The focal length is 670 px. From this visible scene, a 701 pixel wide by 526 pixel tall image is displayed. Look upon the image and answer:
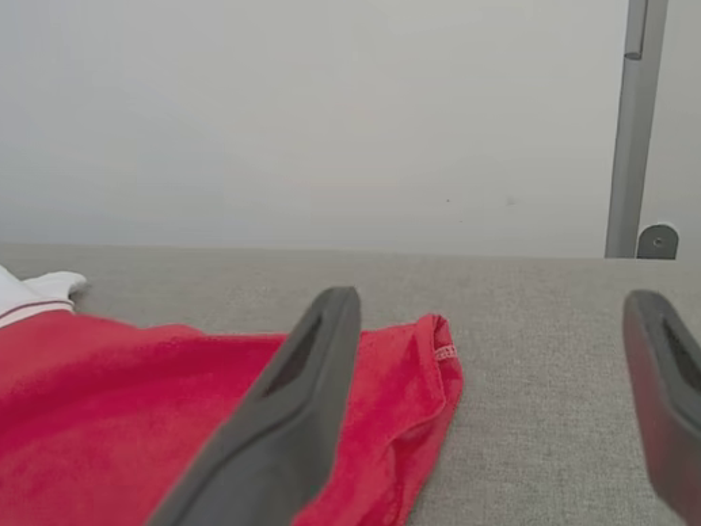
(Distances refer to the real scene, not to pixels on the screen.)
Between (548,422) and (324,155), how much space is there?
39.6cm

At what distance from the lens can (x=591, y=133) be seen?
58.2 cm

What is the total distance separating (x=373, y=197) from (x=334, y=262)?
0.670ft

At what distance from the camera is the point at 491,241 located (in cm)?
66.9

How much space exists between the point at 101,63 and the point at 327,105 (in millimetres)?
210

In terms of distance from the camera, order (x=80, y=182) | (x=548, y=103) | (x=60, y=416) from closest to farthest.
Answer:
(x=60, y=416) < (x=548, y=103) < (x=80, y=182)

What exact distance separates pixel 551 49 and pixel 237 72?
11.22 inches

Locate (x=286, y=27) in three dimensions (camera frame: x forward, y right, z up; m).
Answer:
(0.590, -0.056, 0.207)

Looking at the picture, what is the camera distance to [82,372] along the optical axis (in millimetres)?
356

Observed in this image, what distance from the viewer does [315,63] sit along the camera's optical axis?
23.77 inches

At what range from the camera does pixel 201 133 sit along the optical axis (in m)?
0.670

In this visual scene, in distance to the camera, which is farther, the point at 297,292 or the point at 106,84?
the point at 106,84

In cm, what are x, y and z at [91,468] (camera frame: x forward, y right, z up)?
(33.3, -11.3, -9.0)

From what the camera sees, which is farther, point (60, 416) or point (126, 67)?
point (126, 67)

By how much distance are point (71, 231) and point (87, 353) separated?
44.0 cm

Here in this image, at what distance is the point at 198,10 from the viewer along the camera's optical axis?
0.599 m

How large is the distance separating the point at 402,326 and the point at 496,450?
0.289 feet

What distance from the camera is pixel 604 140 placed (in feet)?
1.910

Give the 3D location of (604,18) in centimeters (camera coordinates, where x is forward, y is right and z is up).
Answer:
(52.1, 21.2, 20.6)

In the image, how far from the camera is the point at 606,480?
293 millimetres

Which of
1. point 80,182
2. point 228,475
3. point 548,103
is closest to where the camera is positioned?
point 228,475

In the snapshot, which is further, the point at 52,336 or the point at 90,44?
the point at 90,44

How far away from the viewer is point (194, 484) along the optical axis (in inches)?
2.95
